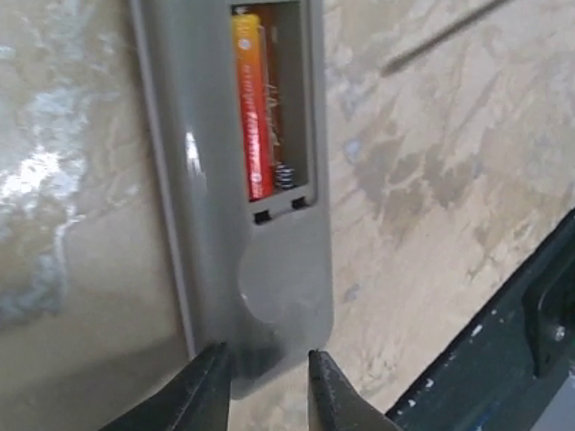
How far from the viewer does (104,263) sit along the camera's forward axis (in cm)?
13.7

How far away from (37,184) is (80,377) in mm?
50

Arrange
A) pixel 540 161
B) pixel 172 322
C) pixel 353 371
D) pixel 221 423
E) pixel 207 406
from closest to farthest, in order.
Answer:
pixel 207 406, pixel 221 423, pixel 172 322, pixel 353 371, pixel 540 161

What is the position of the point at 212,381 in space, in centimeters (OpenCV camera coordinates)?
(-1.6, 3.5, 11.5)

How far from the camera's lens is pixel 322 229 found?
162 millimetres

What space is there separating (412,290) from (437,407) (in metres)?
0.072

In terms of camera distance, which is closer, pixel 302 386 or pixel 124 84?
pixel 124 84

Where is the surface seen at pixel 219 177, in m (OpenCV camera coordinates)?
(-0.016, -0.009, 0.137)

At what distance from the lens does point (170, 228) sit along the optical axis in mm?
144

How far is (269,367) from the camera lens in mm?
161

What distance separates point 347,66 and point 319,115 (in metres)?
0.037

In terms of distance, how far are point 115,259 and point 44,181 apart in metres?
0.026

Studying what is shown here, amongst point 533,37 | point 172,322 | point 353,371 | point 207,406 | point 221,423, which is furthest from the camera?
point 533,37

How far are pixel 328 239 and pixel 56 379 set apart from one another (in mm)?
83

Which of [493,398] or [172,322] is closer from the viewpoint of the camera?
[172,322]

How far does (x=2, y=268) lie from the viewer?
12.1 centimetres

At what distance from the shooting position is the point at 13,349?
12.6cm

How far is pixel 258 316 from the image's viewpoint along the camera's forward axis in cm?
15.4

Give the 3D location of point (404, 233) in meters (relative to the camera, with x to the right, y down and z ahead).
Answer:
(0.047, 0.008, 0.222)

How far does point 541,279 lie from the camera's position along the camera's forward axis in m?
0.311

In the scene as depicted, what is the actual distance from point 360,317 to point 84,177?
0.123 m

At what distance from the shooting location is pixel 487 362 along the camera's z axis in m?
0.291

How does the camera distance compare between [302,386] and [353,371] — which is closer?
[302,386]
